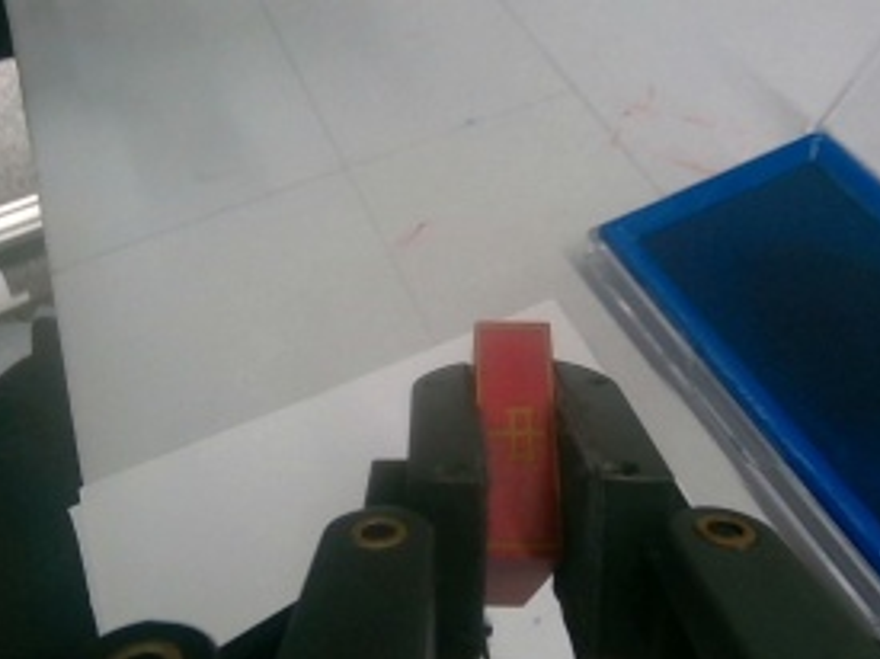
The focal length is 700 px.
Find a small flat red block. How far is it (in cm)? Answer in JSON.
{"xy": [513, 459], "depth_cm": 9.0}
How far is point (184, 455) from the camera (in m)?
0.196
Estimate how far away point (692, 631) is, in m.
0.062
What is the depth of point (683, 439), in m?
0.188
